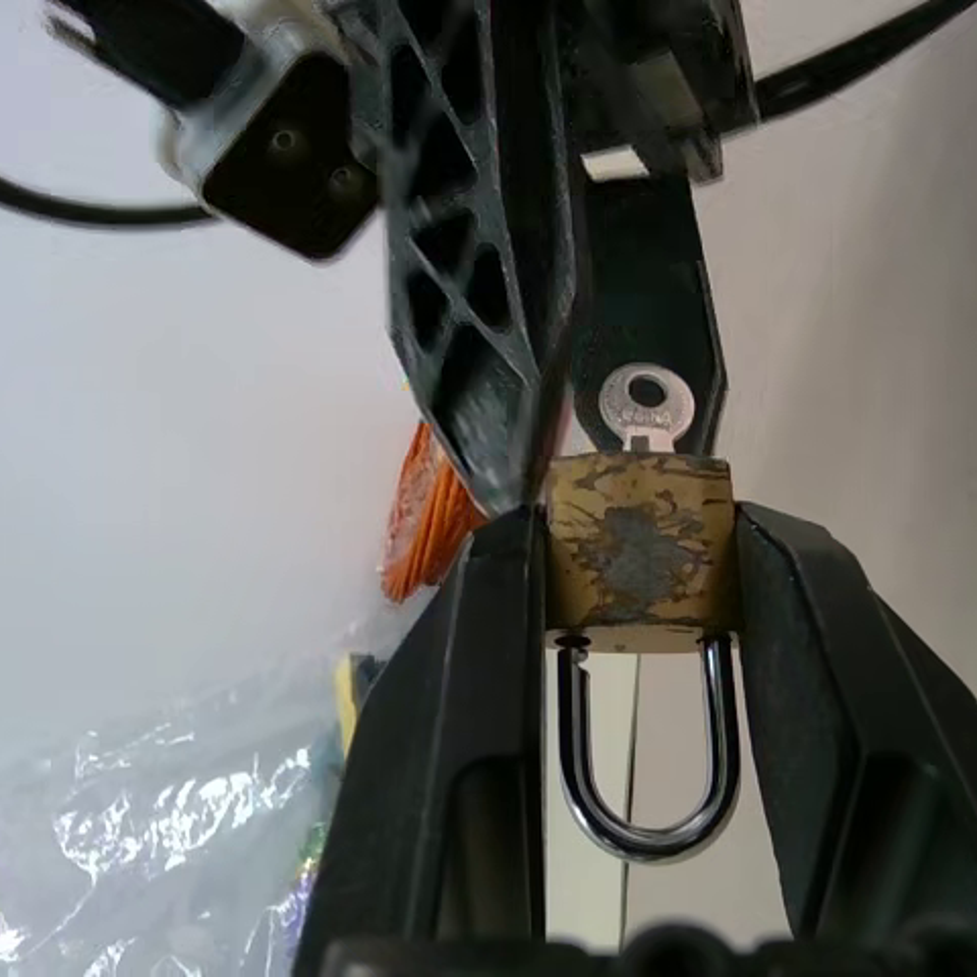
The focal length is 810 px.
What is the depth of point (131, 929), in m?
0.446
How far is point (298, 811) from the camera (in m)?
0.473
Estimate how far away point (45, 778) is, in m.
0.494
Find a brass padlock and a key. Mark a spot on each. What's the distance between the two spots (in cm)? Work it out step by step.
Brass padlock: pixel (638, 564), depth: about 9.1 cm
Key: pixel (638, 408), depth: about 11.6 cm
Offset in the image plane: about 2.1 cm
Depth offset = 11.6 - 9.1 = 2.5 cm
Total distance = sqrt(offset in the image plane^2 + depth offset^2) = sqrt(2.1^2 + 2.5^2) = 3.3 cm
